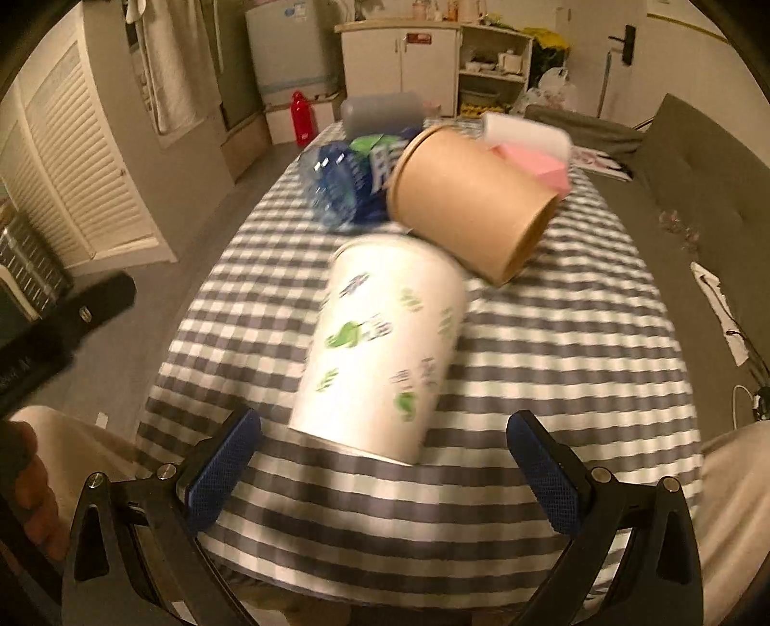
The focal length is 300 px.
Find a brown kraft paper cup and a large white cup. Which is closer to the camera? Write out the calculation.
Brown kraft paper cup: at (471, 203), depth ≈ 15.2 cm
Large white cup: at (391, 314), depth ≈ 10.7 cm
Depths: 10.7 < 15.2
Closer to the camera: large white cup
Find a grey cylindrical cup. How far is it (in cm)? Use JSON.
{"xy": [391, 111], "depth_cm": 30.8}
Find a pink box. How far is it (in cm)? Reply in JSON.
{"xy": [549, 170], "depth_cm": 20.2}
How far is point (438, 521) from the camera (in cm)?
11.1
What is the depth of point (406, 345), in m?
0.105
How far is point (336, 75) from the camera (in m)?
1.424
